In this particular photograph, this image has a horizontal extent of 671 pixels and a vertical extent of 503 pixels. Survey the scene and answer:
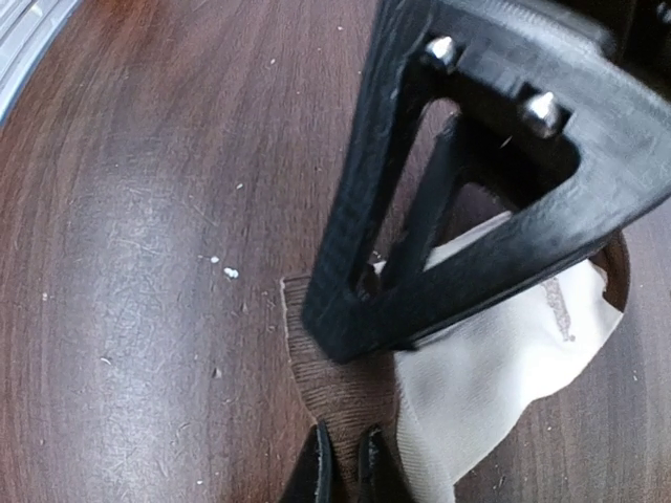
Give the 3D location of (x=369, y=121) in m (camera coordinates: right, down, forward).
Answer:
(0.006, -0.025, 0.066)

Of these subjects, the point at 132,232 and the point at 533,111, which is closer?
the point at 533,111

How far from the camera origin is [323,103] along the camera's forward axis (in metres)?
0.144

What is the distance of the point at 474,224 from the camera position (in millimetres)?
137

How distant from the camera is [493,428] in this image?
108mm

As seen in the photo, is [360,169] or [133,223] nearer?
[360,169]

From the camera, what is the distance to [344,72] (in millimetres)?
154

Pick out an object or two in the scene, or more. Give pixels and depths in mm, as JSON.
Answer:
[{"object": "socks", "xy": [346, 388], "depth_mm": 99}]

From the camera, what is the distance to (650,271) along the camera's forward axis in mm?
160

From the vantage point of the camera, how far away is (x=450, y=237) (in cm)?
13.2

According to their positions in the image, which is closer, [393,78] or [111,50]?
[393,78]

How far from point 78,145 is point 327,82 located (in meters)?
0.113

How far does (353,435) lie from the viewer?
3.62 inches

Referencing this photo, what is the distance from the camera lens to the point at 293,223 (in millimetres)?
122

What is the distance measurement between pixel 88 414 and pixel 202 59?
0.501 ft

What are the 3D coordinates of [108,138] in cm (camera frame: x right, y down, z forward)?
(-9.4, -4.4, 11.8)

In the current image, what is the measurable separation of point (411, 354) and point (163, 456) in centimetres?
8.5

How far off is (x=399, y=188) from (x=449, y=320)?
79mm
